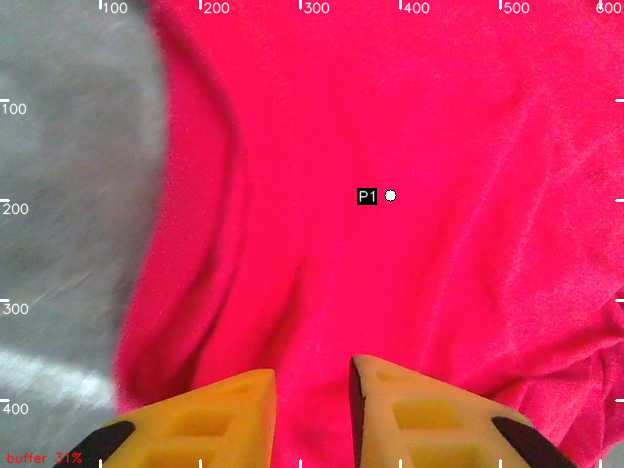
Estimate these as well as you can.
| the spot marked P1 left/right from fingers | right 0.038 meters |
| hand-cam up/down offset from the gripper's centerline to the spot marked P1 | up 0.007 meters |
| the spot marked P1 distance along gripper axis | 0.111 meters |
